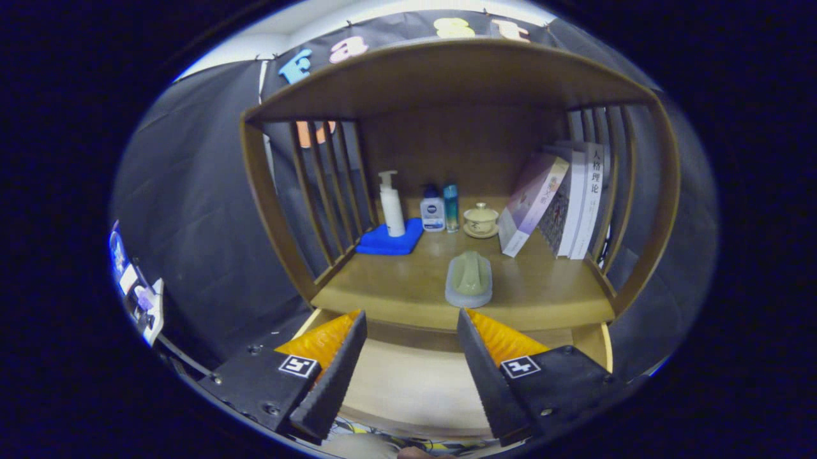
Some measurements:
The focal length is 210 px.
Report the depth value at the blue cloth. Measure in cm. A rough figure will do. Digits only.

46

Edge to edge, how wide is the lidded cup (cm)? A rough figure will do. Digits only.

8

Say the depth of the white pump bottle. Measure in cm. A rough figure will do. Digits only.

49

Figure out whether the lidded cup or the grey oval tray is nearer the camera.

grey oval tray

